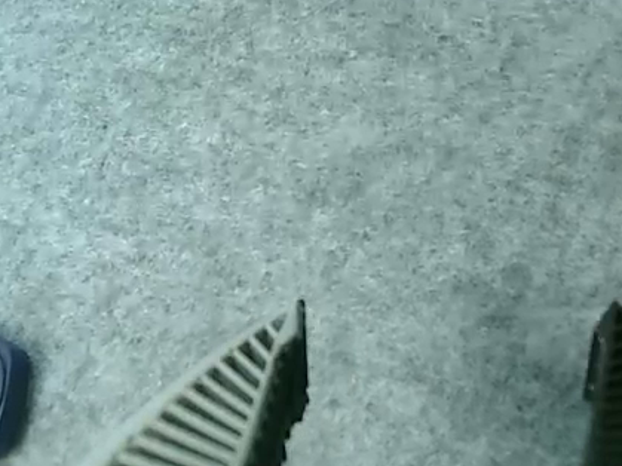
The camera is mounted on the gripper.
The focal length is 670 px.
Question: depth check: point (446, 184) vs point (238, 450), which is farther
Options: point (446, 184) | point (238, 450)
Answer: point (446, 184)

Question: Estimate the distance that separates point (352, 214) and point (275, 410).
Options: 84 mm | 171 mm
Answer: 84 mm

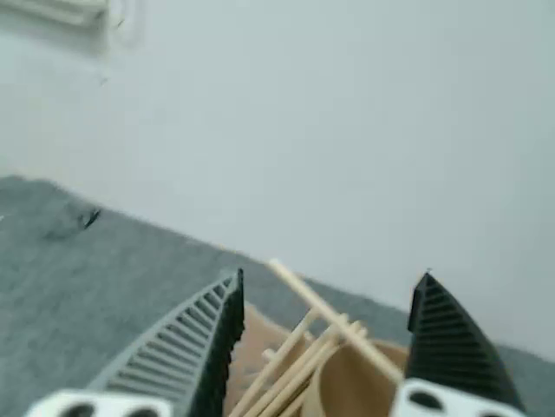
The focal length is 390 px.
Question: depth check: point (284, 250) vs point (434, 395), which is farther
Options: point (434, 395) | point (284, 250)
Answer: point (284, 250)

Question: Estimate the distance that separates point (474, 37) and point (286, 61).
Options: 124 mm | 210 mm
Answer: 210 mm

